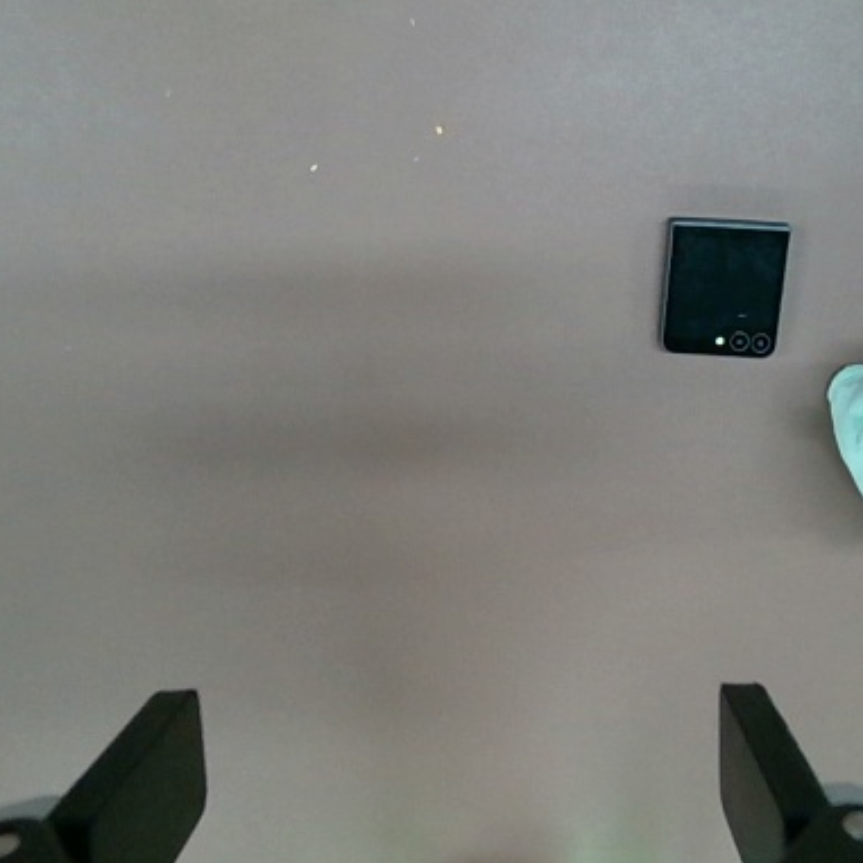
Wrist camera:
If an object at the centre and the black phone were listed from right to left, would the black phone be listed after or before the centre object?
before

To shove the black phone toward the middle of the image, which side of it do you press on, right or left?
right

